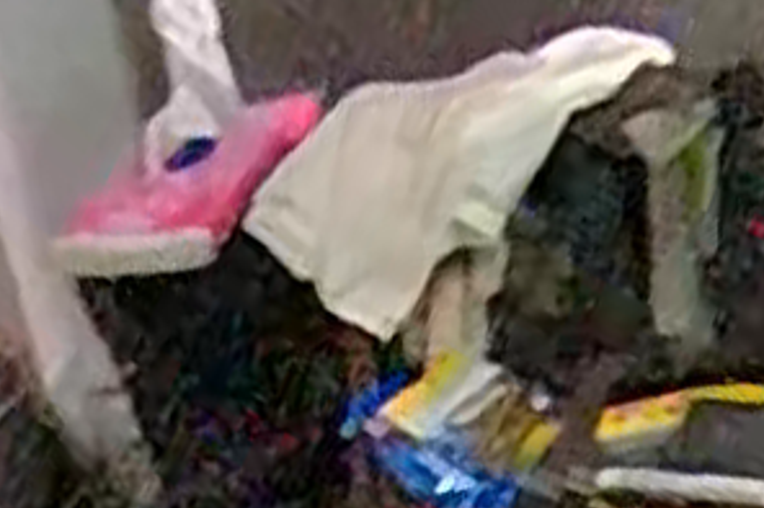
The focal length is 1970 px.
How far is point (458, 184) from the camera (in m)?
1.048
